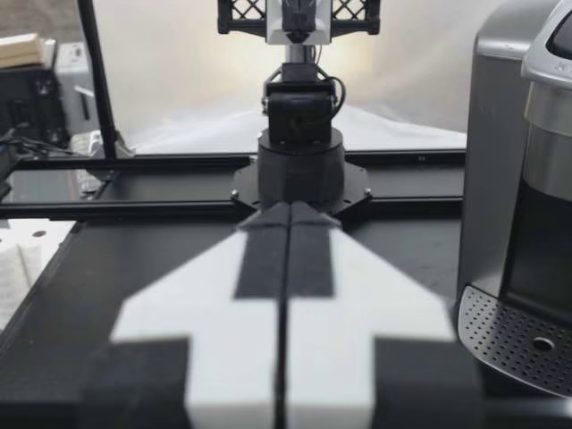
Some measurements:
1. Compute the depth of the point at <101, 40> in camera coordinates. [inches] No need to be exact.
About 40 in from the camera.
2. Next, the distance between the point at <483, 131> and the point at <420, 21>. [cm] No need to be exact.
Just about 57 cm.
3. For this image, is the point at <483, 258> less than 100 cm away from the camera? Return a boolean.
true
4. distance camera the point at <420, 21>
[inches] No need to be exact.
Maybe 40 in.
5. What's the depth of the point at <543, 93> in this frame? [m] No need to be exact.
The point at <543, 93> sits about 0.38 m away.
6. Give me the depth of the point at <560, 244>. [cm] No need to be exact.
About 52 cm from the camera.
